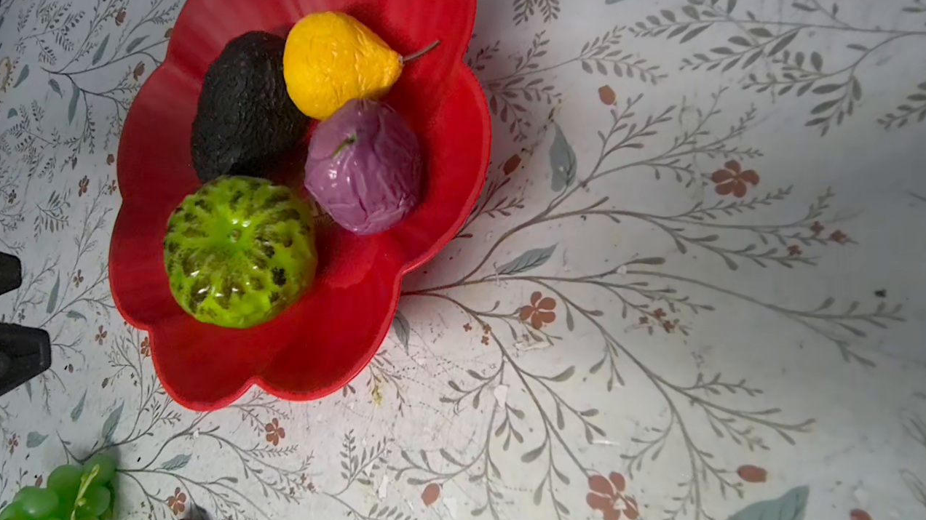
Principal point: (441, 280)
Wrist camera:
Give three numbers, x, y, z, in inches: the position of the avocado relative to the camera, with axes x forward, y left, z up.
10.4, 3.7, 3.2

